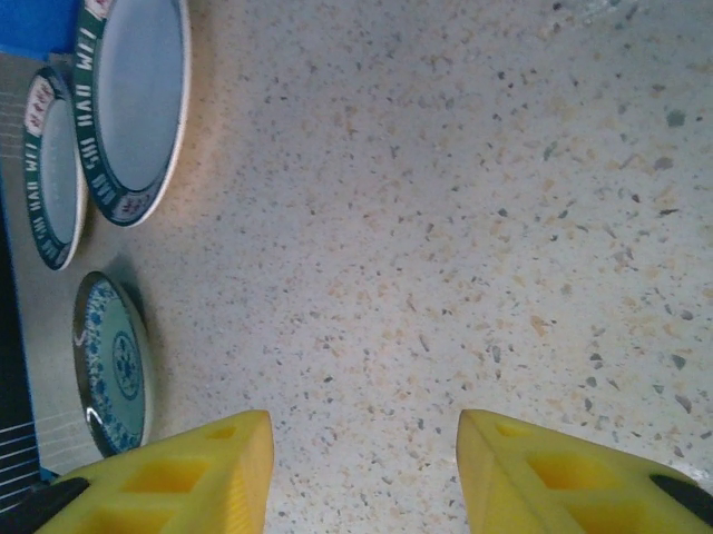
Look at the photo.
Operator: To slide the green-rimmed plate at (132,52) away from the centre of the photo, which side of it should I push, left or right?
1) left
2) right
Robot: 2
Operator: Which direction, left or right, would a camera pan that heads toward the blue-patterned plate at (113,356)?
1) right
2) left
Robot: 2
